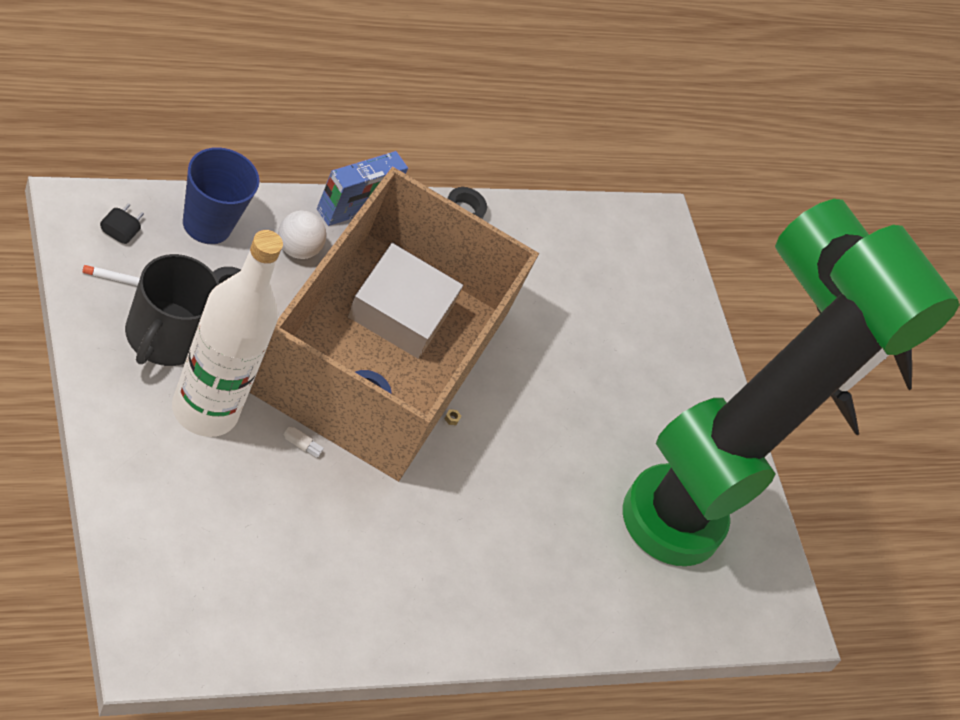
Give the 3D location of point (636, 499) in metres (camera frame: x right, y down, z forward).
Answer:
(0.178, 0.159, 2.605)

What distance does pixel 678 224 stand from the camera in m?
2.932

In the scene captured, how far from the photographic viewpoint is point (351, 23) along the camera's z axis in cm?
431.7

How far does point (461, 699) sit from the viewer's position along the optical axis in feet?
11.571

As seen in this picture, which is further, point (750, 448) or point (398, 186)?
point (398, 186)

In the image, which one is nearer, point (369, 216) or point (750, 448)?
point (750, 448)

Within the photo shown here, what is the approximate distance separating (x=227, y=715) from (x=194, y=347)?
1.097m

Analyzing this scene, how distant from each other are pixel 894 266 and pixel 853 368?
0.127 meters

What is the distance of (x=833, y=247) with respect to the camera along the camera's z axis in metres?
2.484

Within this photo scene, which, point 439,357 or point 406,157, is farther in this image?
point 406,157

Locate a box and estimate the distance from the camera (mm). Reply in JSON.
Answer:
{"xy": [354, 186], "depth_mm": 2705}

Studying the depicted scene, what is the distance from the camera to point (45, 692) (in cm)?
331.9

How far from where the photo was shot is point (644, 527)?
8.491 ft

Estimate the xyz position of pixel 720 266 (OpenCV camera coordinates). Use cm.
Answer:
(44.6, -17.3, 424.1)

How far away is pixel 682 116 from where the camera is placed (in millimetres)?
4447

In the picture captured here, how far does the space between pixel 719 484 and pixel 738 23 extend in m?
2.337

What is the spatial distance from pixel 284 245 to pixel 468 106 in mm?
1656

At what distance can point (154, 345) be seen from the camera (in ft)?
8.299
